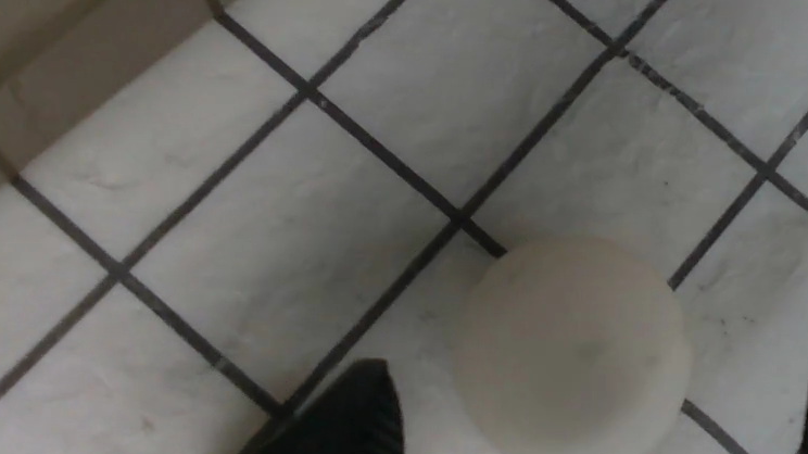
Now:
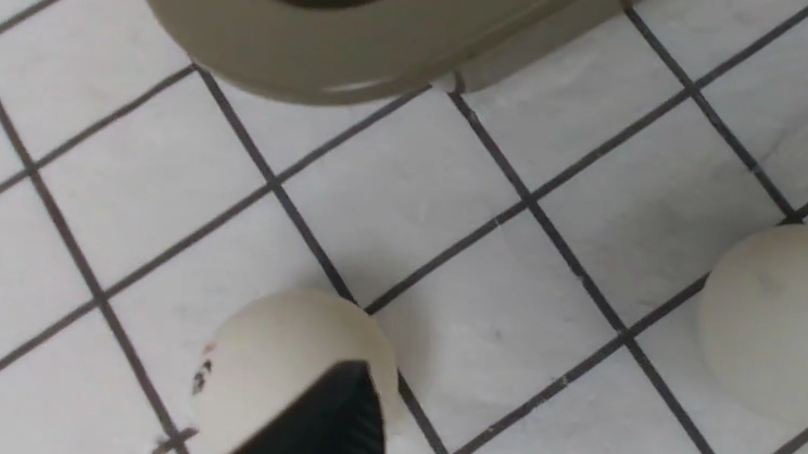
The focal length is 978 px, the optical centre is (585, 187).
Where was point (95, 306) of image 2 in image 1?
out of view
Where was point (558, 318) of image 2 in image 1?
out of view
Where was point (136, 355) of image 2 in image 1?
out of view
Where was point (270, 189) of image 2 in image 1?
out of view
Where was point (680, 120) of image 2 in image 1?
[109, 317]
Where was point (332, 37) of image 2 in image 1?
out of view
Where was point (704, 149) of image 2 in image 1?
[147, 350]
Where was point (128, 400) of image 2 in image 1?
out of view
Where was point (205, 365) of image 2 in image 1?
out of view
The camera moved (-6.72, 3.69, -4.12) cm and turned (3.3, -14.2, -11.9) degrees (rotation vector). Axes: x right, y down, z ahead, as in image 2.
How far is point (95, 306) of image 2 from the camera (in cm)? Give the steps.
In image 1: out of view, so can't triangulate
Depth by eye ≈ 23.0 cm
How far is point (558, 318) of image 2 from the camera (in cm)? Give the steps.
In image 1: out of view, so can't triangulate
Depth by eye ≈ 22.2 cm
